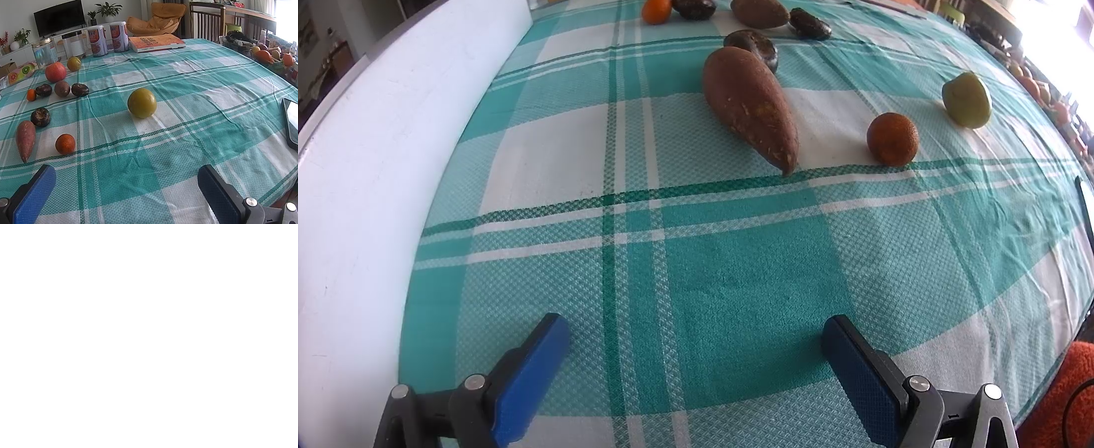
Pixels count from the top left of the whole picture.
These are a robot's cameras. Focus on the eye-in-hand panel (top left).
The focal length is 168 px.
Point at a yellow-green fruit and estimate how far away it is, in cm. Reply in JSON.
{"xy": [141, 103], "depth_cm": 27.2}
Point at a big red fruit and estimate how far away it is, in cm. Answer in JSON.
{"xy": [55, 71], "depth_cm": 45.5}
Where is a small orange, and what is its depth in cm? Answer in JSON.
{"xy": [65, 144], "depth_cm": 23.3}
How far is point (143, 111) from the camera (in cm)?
27.5
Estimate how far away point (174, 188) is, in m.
0.182
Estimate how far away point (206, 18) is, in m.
1.773
